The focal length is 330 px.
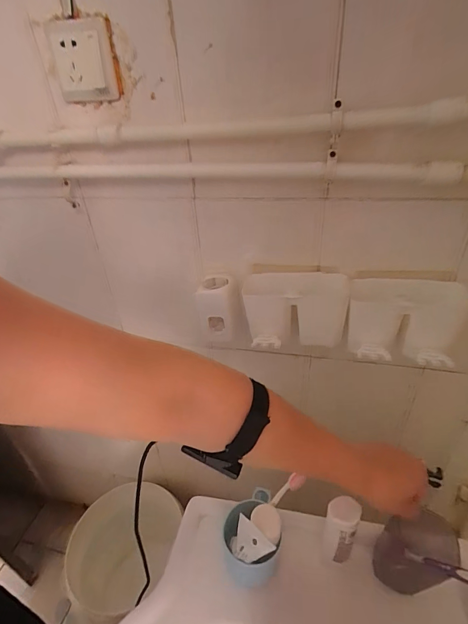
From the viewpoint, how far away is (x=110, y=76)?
18.01 inches

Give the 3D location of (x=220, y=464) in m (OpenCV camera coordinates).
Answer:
(-0.015, 0.163, 0.355)

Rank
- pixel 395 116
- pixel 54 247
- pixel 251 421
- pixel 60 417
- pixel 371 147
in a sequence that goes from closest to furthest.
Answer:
pixel 60 417 → pixel 251 421 → pixel 395 116 → pixel 371 147 → pixel 54 247

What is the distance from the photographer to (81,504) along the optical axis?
1.291 meters

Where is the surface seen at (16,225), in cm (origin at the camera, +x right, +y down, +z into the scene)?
(-39.5, -15.7, 60.3)

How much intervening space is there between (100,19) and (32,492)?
4.866ft

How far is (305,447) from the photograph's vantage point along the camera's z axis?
340 millimetres

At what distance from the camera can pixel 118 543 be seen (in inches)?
40.75

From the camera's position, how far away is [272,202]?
19.62 inches

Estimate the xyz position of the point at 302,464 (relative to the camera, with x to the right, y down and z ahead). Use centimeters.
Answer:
(7.1, 15.9, 34.5)

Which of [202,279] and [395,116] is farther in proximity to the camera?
[202,279]

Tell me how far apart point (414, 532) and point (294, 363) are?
1.033 ft

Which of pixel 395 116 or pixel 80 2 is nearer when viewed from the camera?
pixel 395 116

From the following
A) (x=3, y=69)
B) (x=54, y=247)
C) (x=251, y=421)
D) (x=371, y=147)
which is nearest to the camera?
(x=251, y=421)

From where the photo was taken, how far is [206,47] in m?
0.484

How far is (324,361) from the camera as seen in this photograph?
0.648m

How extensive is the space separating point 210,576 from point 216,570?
11mm

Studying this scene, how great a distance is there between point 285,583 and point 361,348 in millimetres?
360

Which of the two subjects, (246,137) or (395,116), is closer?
(395,116)

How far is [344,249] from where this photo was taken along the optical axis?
556 millimetres

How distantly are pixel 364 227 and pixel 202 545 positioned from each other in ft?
1.750

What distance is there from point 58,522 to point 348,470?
4.448 feet

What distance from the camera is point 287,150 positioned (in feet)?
1.406
